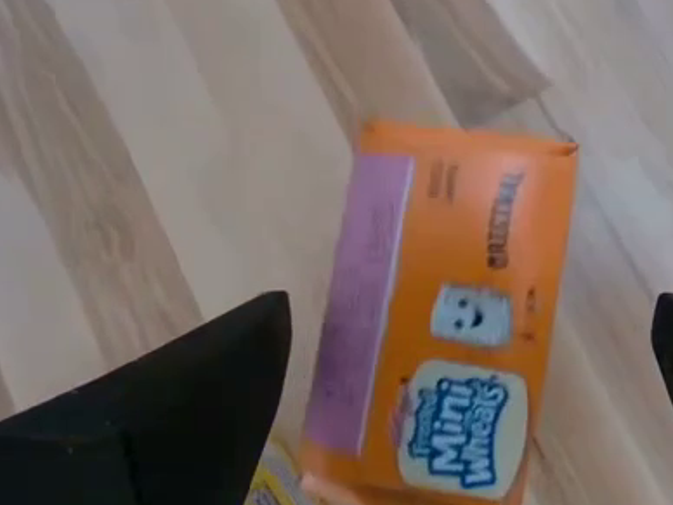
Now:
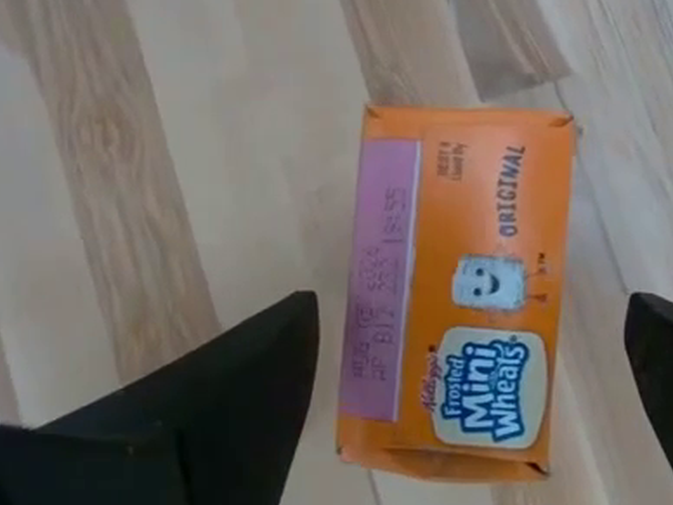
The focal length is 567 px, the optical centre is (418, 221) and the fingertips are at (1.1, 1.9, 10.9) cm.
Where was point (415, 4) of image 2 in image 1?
[379, 47]
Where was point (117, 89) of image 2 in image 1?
[110, 192]
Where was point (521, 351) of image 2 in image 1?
[499, 393]
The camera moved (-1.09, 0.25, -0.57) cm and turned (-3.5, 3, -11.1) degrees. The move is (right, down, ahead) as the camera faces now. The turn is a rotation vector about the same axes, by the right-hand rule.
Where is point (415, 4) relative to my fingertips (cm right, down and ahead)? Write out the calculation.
Match in image 1: (379, 47)
Lens distortion: small
With the camera's turn undone = (379, 47) rotated by (3.5, -3, 11.1) degrees = (387, 1)
Shift in x = 387 - 415 = -28 px
Pixels from centre = 387 - 418 = -31 px
Depth = (focal length × move right - pixels from centre × move ahead) / shift = (567 × (-1.09) - (-31) × (-0.57)) / (-28) = (-618.03 - 17.67) / (-28) = -635.7 / (-28) = 22.7 cm
Right of the camera = (x - centre x) × depth / focal length = (415 - 418) × 22.7 / 567 = -0.1 cm
Down from the camera = (y - centre y) × depth / focal length = (4 - 221) × 22.7 / 567 = -8.7 cm
From the fingertips = (right, down, depth) - fingertips = (-0.1, -8.7, 22.7) - (1.1, 1.9, 10.9) = (-1.2, -10.6, 11.8) cm
Between the fingers? no
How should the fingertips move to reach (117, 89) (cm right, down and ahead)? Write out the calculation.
Match in image 1: (110, 192)
Lens distortion: small
With the camera's turn undone = (110, 192) rotated by (3.5, -3, 11.1) degrees = (83, 92)
Shift in x = 83 - 117 = -34 px
Pixels from centre = 83 - 418 = -335 px
Depth = (focal length × move right - pixels from centre × move ahead) / shift = (567 × (-1.09) - (-335) × (-0.57)) / (-34) = (-618.03 - 190.95) / (-34) = -808.98 / (-34) = 23.8 cm
Right of the camera ≈ -12.8 cm
Down from the camera ≈ -5.6 cm
From the fingertips = (right, down, depth) - fingertips = (-12.8, -5.6, 23.8) - (1.1, 1.9, 10.9) = (-13.9, -7.5, 12.9) cm
Between the fingers? no
